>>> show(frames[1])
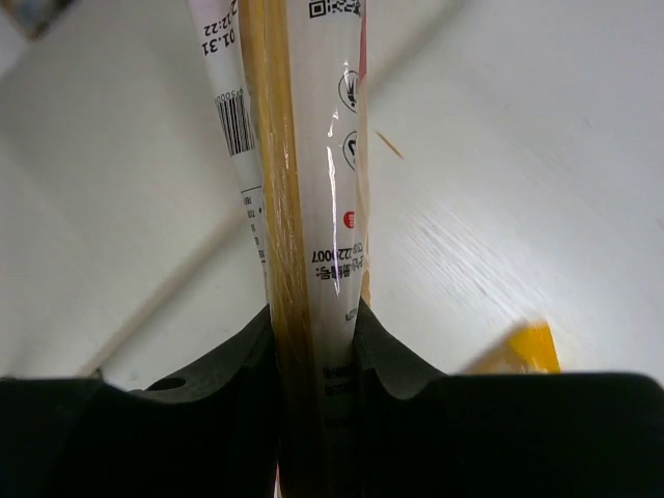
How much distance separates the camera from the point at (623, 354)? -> 11.4 inches
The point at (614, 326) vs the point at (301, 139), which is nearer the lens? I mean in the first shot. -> the point at (301, 139)
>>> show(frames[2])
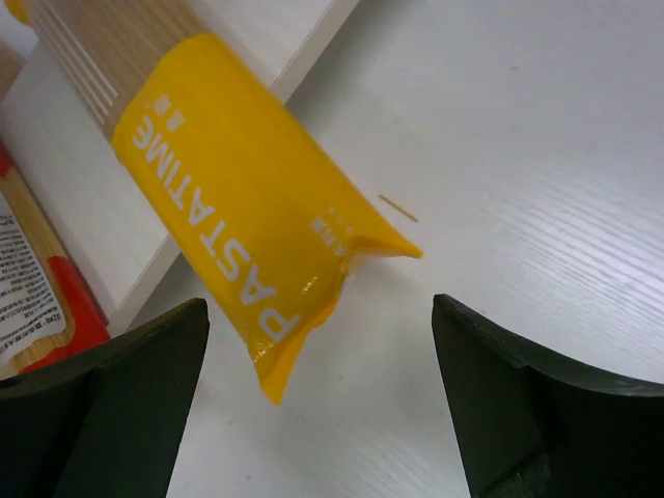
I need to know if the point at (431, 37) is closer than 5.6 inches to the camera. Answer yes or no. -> no
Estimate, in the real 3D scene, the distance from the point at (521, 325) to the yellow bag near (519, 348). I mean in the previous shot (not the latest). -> 0.7 inches
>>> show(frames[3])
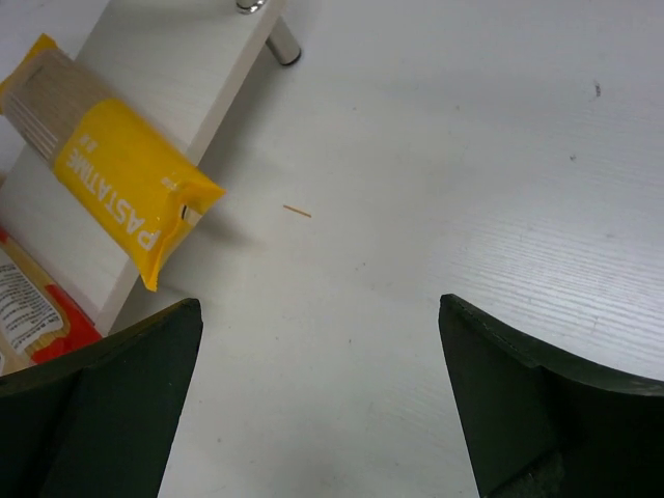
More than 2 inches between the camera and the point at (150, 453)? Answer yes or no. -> yes
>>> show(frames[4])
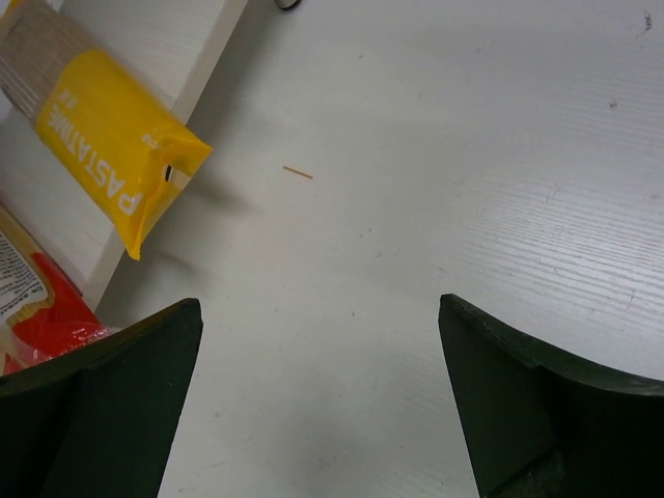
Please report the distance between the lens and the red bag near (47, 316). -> 9.8 inches
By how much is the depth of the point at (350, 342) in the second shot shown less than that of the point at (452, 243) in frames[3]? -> 2.0 inches
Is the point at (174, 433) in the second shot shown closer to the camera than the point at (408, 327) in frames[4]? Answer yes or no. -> yes
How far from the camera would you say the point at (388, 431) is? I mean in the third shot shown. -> 10.9 inches
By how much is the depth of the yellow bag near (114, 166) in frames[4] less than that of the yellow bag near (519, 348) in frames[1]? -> 2.0 inches
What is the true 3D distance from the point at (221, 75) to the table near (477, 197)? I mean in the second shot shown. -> 5.8 inches
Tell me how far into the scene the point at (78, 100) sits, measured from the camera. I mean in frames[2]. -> 10.1 inches
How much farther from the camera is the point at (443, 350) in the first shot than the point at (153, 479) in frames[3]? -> 7.6 inches
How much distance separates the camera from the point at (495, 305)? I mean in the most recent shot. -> 9.7 inches
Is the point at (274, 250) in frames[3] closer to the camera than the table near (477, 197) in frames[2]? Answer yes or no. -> no
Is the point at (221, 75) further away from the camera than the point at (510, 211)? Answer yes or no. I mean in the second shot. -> no
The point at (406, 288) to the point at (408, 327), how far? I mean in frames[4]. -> 1.0 inches
